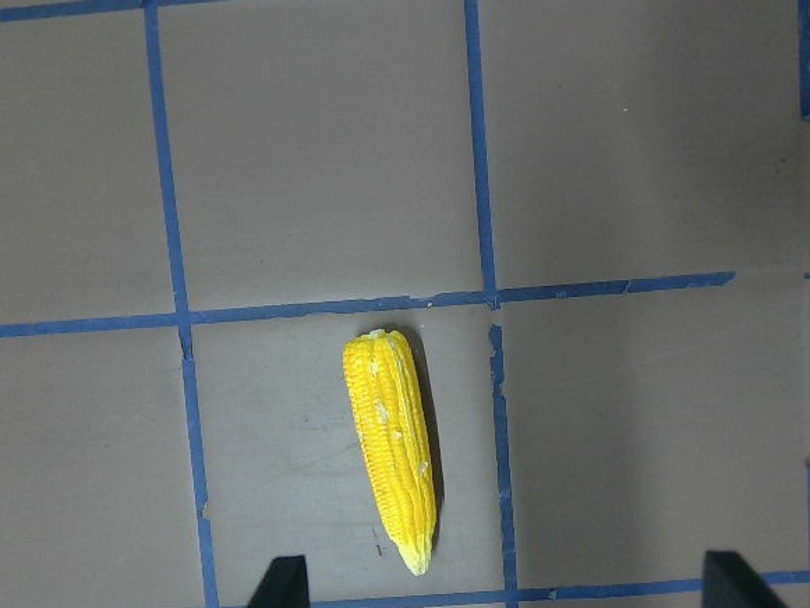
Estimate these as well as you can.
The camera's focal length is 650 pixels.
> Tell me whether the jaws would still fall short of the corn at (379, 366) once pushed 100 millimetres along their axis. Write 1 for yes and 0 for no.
1
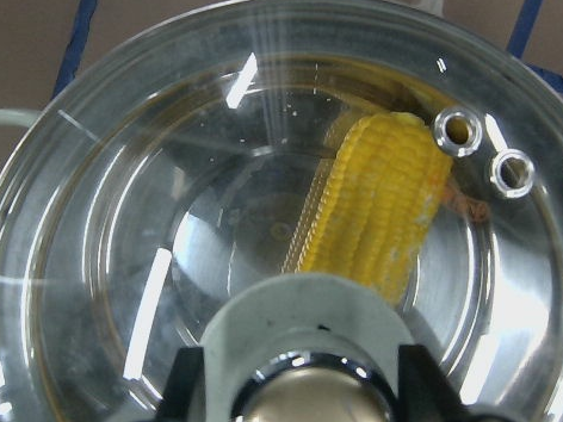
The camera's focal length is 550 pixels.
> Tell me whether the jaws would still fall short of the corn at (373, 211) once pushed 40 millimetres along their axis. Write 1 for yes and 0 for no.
1
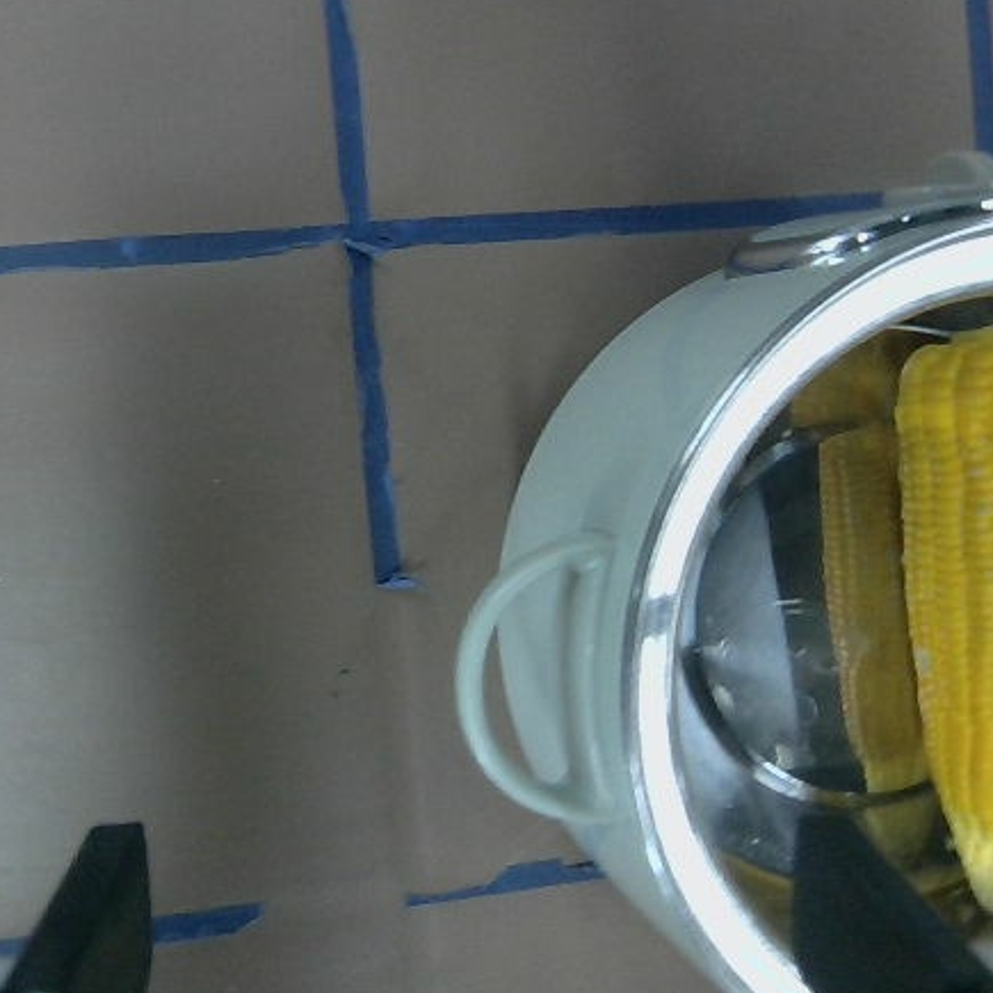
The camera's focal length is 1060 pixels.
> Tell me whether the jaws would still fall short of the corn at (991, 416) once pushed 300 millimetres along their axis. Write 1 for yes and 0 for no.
0
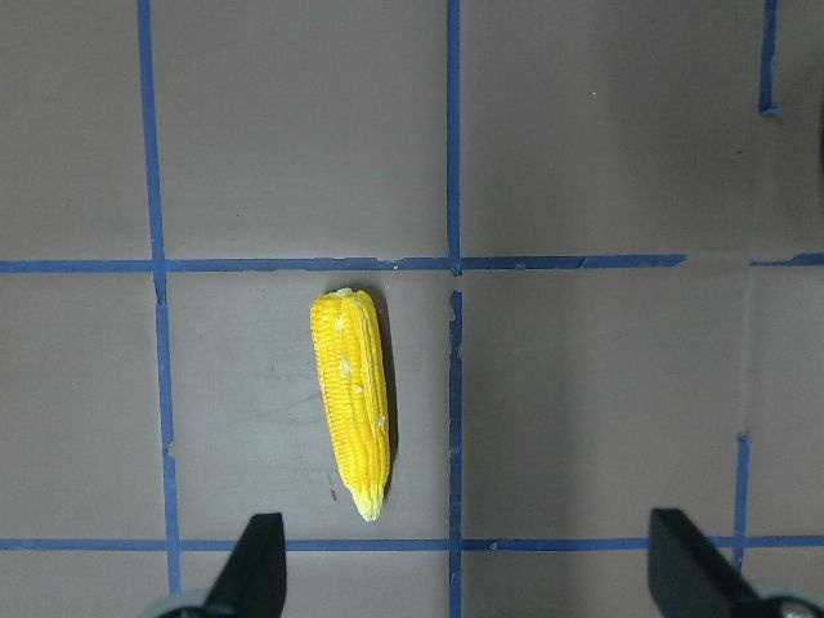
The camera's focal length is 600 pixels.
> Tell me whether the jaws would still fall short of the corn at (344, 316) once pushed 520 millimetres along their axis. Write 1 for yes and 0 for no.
0
